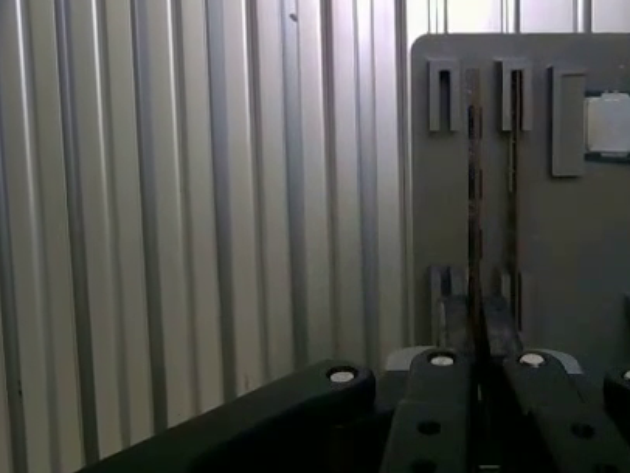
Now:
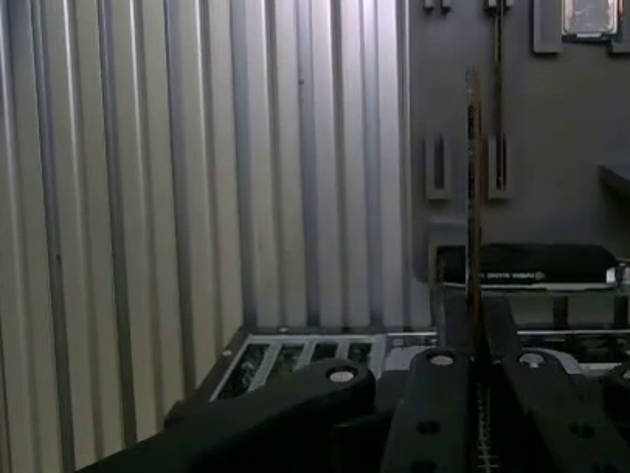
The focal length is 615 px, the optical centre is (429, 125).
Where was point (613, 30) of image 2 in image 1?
out of view
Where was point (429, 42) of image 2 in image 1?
[433, 164]
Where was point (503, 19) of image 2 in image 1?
[519, 142]
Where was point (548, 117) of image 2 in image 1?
[566, 242]
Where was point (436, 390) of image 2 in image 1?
on the gripper
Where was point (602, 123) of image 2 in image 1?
[627, 248]
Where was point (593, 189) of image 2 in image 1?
[616, 322]
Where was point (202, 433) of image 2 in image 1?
on the gripper
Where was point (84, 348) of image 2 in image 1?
out of view
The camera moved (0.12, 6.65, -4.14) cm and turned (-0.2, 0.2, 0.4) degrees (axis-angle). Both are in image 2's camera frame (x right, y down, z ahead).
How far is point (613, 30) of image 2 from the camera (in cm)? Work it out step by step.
Same point in image 1: out of view, so can't triangulate
Estimated depth ≈ 36.0 cm
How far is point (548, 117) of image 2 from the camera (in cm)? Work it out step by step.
Same point in image 1: (566, 242)
Lens distortion: small
Without the rotation = (566, 242) rotated by (0.2, -0.2, -0.4) degrees = (564, 239)
Shift in y = 239 - 117 = 122 px
Pixels from centre = 239 - 125 = 114 px
Depth = (focal length * move down - pixels from centre * move ahead) / shift = (615 * 6.65 - 114 * (-4.14)) / 122 = (4089.75 - (-471.96)) / 122 = 4561.71 / 122 = 37.4 cm
